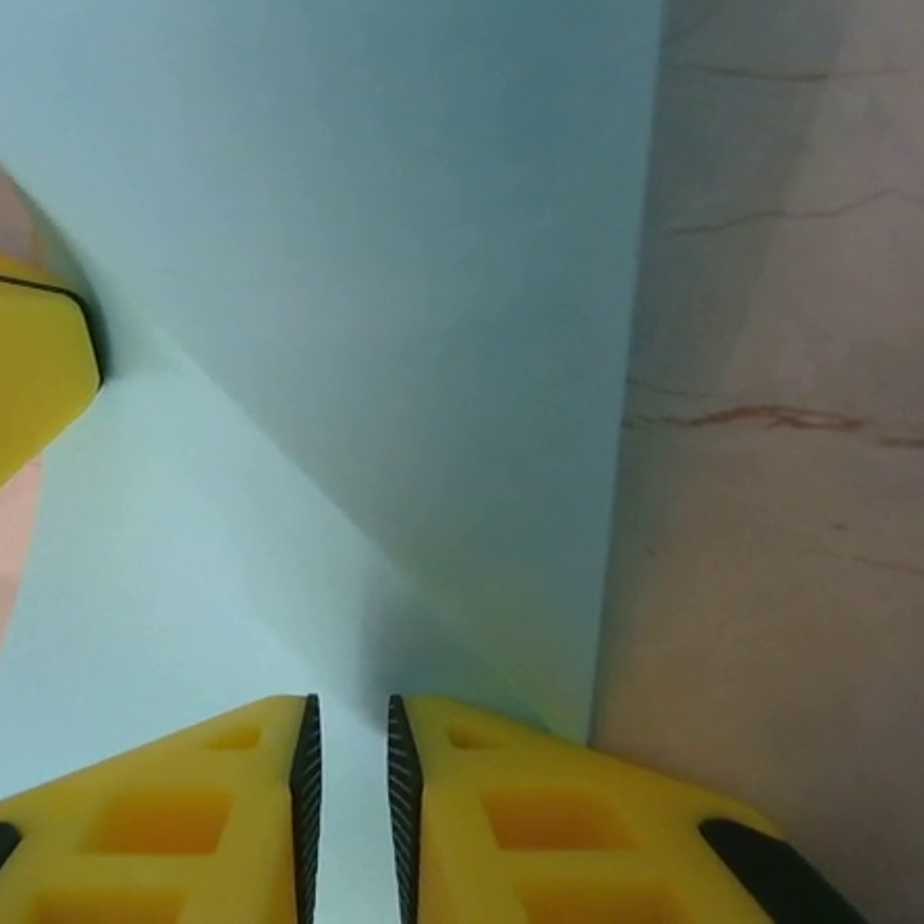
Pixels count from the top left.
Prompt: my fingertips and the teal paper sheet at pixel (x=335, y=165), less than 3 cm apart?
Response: no

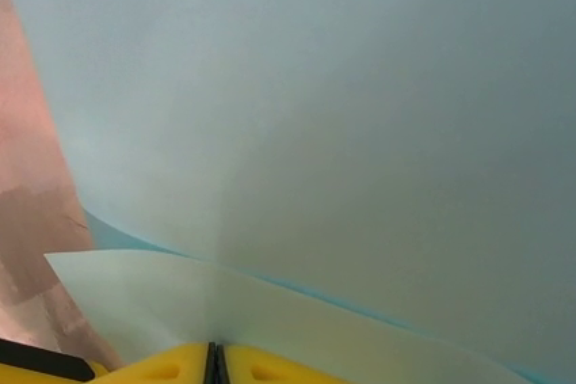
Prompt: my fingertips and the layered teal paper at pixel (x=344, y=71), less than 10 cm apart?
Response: yes

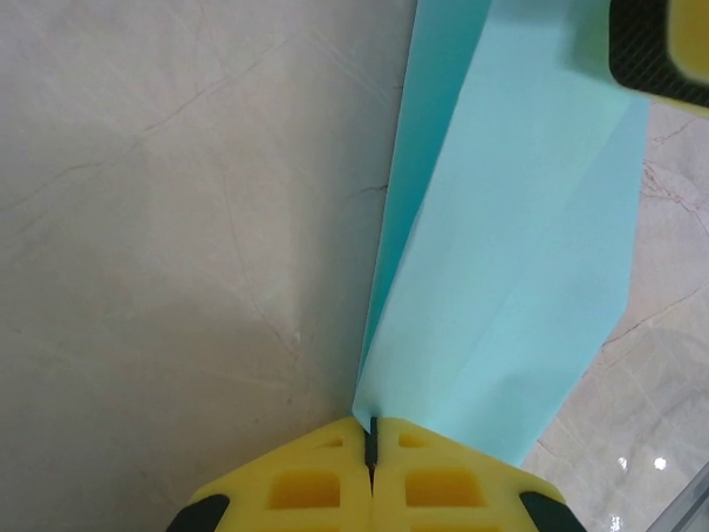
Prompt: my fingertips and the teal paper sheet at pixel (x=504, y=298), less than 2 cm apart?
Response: no

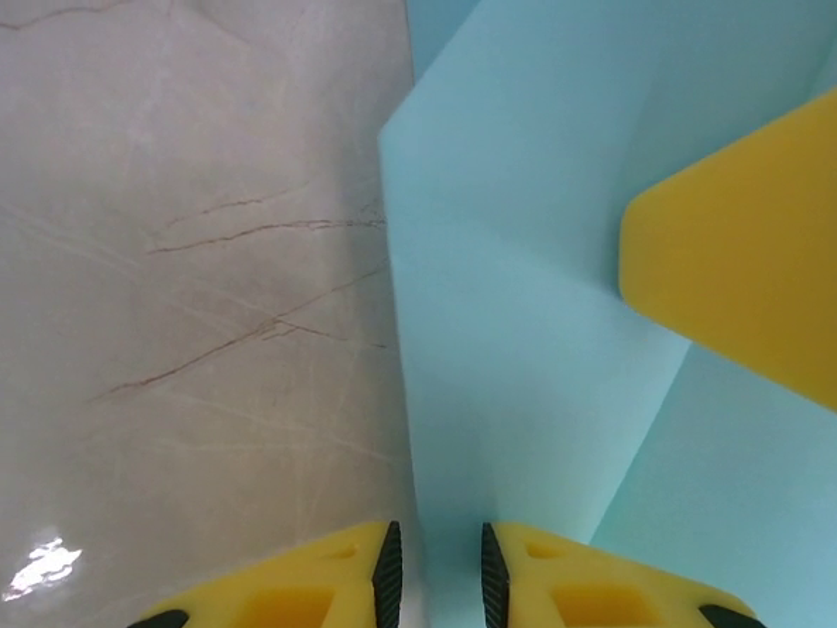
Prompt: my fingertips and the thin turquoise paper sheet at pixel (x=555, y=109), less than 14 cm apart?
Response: yes

